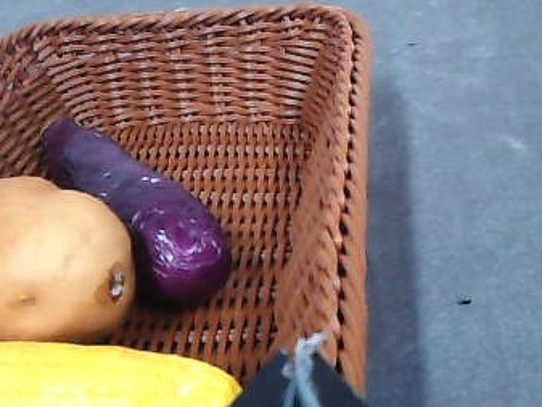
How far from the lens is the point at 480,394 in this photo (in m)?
0.25

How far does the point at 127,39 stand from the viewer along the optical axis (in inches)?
14.93

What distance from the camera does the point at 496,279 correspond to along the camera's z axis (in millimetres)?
296

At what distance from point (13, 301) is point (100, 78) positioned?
0.19 meters

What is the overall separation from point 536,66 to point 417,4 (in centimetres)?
12.4

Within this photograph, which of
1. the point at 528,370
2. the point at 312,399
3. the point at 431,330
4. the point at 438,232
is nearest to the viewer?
the point at 312,399

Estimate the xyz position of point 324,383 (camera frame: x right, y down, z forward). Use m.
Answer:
(0.008, 0.028, 0.112)

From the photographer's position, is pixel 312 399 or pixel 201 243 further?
pixel 201 243

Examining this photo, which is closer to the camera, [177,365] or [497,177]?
[177,365]

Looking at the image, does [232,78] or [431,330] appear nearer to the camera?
[431,330]

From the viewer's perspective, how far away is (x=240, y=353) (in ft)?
0.88

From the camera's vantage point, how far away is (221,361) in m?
0.26

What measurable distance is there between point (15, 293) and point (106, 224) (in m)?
0.04

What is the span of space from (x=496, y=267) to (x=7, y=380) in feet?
0.64

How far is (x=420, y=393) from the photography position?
0.26 metres

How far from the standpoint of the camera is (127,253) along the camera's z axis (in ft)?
0.81

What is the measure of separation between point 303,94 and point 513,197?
11.9 centimetres

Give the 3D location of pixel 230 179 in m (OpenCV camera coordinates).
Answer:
(-0.020, -0.012, 0.357)

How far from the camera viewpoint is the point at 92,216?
9.54 inches

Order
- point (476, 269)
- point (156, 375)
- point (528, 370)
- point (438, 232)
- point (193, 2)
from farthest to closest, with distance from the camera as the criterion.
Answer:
point (193, 2)
point (438, 232)
point (476, 269)
point (528, 370)
point (156, 375)

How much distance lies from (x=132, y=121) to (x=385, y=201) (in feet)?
0.48

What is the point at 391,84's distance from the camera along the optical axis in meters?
0.43

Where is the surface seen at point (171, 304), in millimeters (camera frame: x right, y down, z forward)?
(-39, 40, 288)
